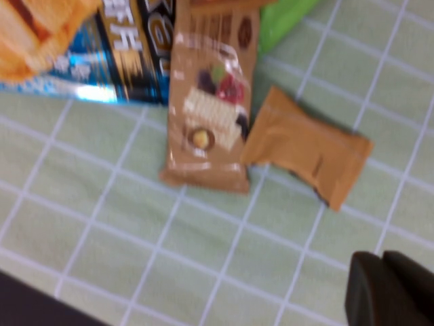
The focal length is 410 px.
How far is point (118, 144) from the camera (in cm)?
27.4
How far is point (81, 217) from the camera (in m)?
0.266
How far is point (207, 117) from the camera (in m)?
0.262
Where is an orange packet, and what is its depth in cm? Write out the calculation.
Pixel: (308, 153)
Edge pixels: (255, 121), (358, 176)
Apparent size = √((358 - 255)² + (176 - 121)²) = 117 px
Physical size ≈ 7.9 cm
Distance from the camera = focal length · physical size / apparent size = 410 · 7.9 / 117 = 27.7 cm
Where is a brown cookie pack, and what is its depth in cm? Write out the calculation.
Pixel: (210, 115)
Edge pixels: (169, 86), (251, 96)
Apparent size = √((251 - 169)² + (96 - 86)²) = 83 px
Physical size ≈ 5.2 cm
Distance from the camera = focal length · physical size / apparent size = 410 · 5.2 / 83 = 25.7 cm
